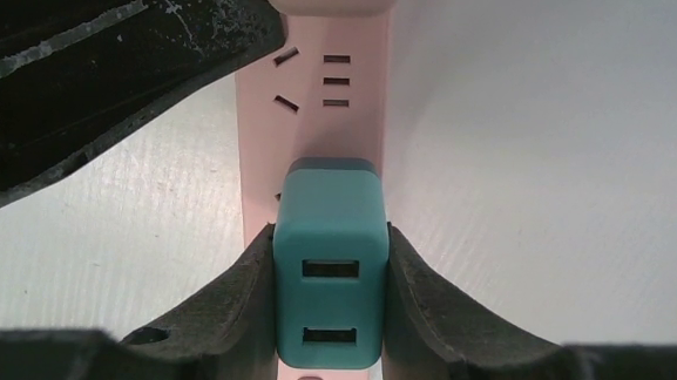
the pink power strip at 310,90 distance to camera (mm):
144
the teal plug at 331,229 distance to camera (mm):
115
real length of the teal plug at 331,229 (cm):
5.6
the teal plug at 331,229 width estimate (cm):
2.6
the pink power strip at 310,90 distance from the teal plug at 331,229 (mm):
47
